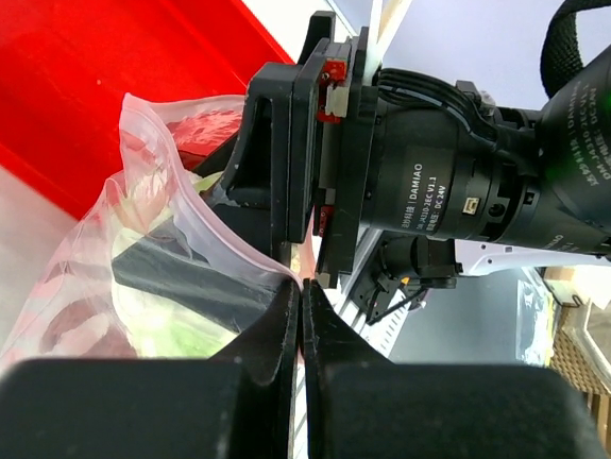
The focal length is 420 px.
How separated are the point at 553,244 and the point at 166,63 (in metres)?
0.443

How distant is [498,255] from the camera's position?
1.568 feet

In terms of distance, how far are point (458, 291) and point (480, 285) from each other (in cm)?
7.7

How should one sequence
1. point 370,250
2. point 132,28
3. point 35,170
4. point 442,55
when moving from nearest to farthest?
point 35,170 → point 132,28 → point 370,250 → point 442,55

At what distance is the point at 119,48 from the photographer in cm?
43.9

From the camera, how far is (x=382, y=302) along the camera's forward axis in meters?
0.617

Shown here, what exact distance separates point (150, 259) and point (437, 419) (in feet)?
0.508

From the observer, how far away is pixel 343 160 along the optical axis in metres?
0.143

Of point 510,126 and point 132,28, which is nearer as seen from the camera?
point 510,126

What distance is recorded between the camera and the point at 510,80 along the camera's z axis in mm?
660

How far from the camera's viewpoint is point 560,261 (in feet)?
1.447

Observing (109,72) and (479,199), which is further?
(109,72)

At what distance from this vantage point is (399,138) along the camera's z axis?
15.4cm

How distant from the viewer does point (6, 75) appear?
376 millimetres

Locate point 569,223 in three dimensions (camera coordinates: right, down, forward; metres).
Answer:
(0.099, -0.002, 0.154)

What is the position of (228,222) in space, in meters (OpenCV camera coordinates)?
(-0.028, -0.003, 0.152)

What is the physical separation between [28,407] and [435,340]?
72.7 centimetres
